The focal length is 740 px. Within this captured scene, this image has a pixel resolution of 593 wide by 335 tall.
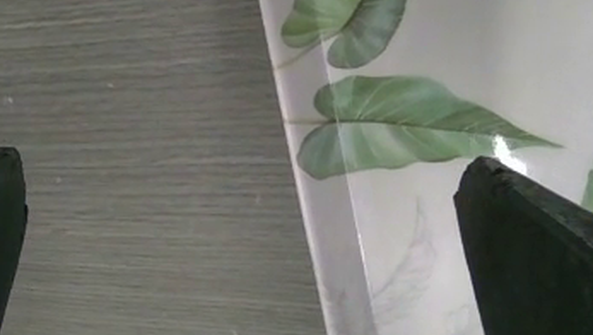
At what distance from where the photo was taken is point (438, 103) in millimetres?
222

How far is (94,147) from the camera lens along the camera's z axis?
0.268m

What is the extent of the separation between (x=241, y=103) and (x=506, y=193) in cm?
13.4

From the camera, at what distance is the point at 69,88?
0.862ft

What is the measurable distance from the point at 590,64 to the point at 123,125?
0.505 feet

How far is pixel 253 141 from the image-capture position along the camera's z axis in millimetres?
249

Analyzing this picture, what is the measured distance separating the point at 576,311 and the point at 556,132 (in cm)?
12.4

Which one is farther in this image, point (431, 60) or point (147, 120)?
point (147, 120)

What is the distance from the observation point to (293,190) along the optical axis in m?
0.251

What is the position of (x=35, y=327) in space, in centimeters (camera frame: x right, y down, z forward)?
(-10.7, 6.5, 30.5)

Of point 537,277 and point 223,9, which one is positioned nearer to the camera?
point 537,277

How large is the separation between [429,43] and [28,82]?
0.148 meters

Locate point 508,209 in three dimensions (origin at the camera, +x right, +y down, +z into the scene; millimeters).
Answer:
(34, 6, 124)

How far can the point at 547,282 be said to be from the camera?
11.0 cm

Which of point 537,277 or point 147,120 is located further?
point 147,120

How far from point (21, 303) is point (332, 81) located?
165 millimetres

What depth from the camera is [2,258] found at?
13.6 cm

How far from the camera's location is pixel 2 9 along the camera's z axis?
0.260m

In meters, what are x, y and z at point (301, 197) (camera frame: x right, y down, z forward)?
(0.001, 0.009, 0.231)

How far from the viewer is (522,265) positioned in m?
0.120

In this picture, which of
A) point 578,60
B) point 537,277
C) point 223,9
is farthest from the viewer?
point 223,9

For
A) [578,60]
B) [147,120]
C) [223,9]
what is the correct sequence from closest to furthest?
[578,60], [223,9], [147,120]

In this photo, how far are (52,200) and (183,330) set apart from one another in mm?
70
